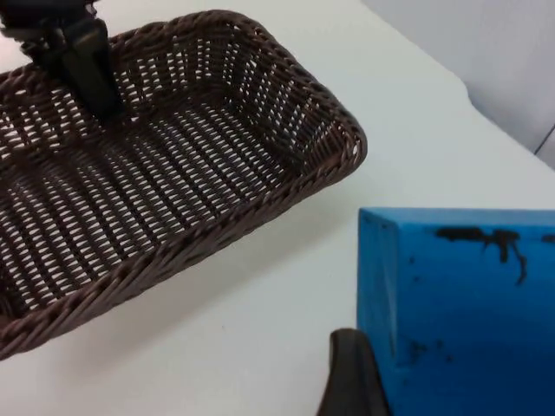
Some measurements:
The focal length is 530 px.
In this picture, how far from the camera is pixel (415, 42)?
It's 76.3 cm away.
please estimate depth for the basket located at (173, 173)
I'd say 56.0 cm.
Which is more close to camera, pixel (231, 394) or pixel (199, 29)?
Pixel (231, 394) is the nearer one.
Measured from the camera, is the large blue block located at (460, 294) farther than pixel (76, 337)? Answer yes or no.
No.
Find the distance between the large blue block located at (460, 294) and the basket located at (173, 173).
Somewhere around 49.2 cm.
Give me the range from the camera to pixel (479, 63).
Depth: 69.5 cm.
what depth is pixel (351, 230) at
Roughly 56.5 cm.
What's the z-distance of pixel (320, 377) from the camera?
Depth: 47.2 cm.
